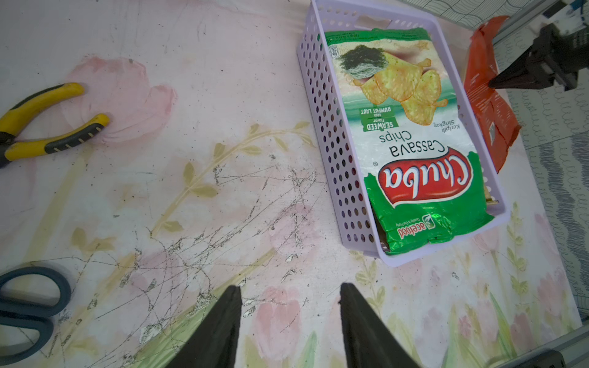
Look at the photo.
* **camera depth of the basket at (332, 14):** 12.3 inches
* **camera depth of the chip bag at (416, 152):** 10.4 inches
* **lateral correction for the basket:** Right
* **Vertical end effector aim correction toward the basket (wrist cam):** Up
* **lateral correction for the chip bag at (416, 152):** 6.3 inches to the right
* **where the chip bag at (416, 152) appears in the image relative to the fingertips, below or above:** Above
